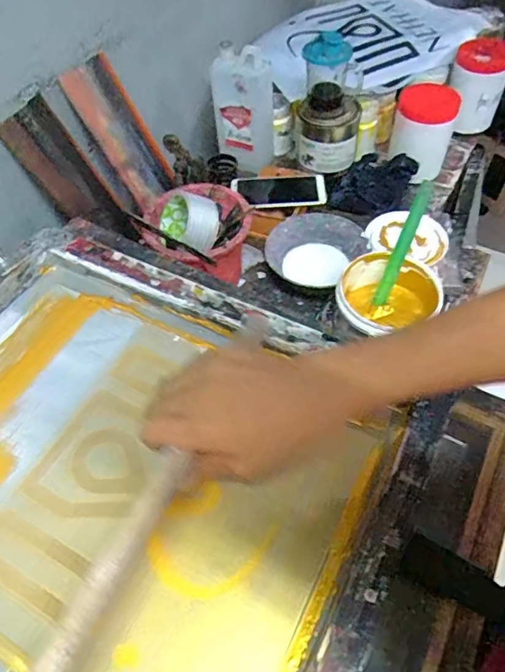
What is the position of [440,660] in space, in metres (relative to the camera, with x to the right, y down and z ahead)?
(0.140, 0.242, 0.356)

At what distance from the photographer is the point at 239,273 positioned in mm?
785

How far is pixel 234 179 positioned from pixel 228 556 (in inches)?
25.24

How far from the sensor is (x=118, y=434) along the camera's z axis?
1.494 feet

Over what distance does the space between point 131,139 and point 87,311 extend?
357 mm

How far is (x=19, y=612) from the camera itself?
36.8 centimetres

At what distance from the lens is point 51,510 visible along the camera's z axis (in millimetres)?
414

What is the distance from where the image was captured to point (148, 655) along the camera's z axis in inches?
13.82

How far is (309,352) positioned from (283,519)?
0.511 feet

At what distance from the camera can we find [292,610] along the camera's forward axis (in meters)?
0.360

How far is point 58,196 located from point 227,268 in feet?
0.889

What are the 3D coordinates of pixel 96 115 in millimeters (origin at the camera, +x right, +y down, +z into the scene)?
(-231, -327, 707)

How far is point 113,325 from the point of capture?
0.530 meters

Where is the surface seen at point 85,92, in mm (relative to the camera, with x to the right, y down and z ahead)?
(-241, -351, 689)

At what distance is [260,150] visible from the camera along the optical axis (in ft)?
2.924

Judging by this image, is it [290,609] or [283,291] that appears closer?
[290,609]

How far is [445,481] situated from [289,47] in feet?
2.832

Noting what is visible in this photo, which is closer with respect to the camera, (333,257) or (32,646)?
(32,646)

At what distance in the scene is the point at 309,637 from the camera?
34.8cm

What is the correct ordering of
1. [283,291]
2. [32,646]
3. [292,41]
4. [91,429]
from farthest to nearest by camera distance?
1. [292,41]
2. [283,291]
3. [91,429]
4. [32,646]

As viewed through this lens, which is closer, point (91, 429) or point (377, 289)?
point (91, 429)

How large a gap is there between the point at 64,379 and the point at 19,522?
143 millimetres

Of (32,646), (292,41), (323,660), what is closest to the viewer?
(323,660)
